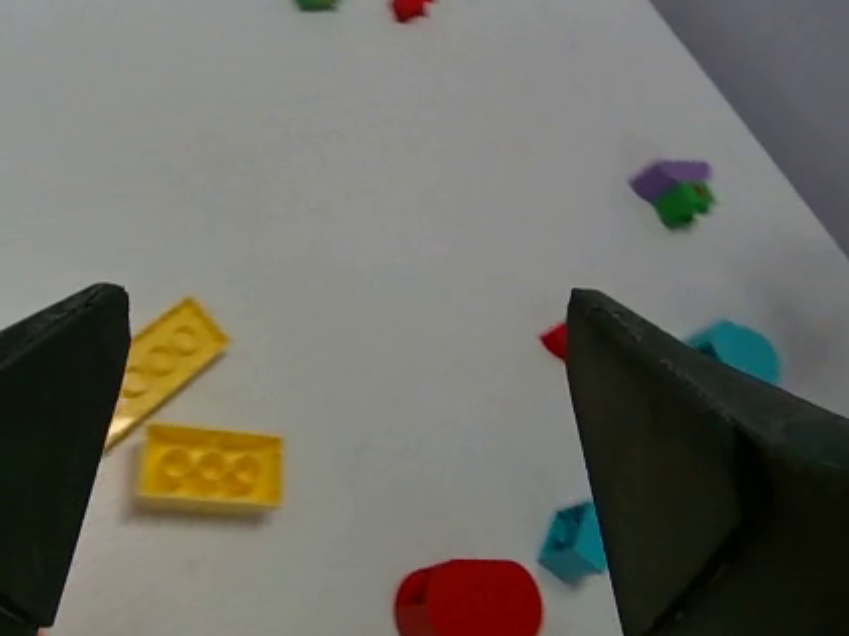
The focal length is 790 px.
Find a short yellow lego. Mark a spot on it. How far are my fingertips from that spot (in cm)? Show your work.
Where the fingertips would meet: at (342, 302), depth ~ 14.9 cm
Short yellow lego: at (222, 471), depth ~ 34.2 cm
Forward = object depth - fingertip depth = 34.2 - 14.9 = 19.3 cm
Right of the fingertips ~ -5.9 cm
Down from the fingertips ~ 9.5 cm
Distance = sqrt(forward**2 + right**2 + down**2) = sqrt(19.3**2 + (-5.9)**2 + 9.5**2) = 22.3 cm
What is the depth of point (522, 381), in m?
0.472
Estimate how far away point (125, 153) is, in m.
0.423
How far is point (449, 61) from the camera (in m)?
0.593
